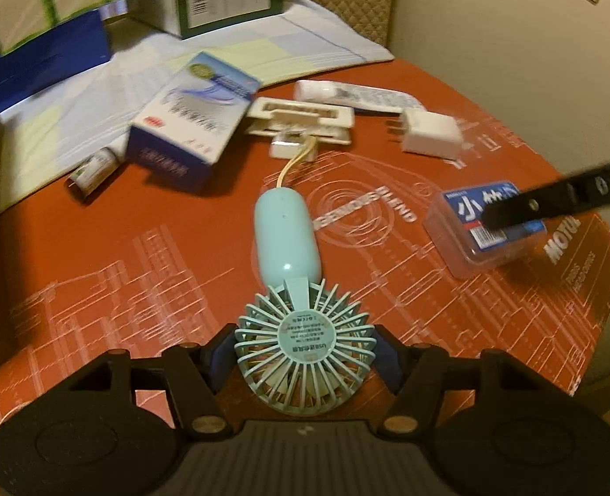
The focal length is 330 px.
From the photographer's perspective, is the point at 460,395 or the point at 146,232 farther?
the point at 146,232

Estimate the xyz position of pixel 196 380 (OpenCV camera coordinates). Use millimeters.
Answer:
(-29, 35, 79)

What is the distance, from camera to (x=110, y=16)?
0.478m

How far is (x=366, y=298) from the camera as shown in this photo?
18.8cm

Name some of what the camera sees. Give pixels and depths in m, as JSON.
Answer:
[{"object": "mint-green handheld fan", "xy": [287, 236], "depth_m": 0.169}]

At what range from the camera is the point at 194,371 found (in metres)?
0.083

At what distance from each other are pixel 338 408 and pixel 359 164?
18.2 cm

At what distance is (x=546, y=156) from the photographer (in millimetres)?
665

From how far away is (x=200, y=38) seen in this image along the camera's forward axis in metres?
0.394

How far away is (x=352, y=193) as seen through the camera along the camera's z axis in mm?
236

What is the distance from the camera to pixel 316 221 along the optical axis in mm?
218

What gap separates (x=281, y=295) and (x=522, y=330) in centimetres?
16.3

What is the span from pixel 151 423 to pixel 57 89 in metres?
0.476

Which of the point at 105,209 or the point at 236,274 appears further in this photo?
the point at 105,209

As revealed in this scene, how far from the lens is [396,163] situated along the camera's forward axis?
26.0 cm

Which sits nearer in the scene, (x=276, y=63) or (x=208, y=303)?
(x=208, y=303)

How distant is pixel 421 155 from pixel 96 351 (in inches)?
11.30

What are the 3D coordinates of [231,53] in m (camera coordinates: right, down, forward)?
(-0.094, -0.249, 0.361)
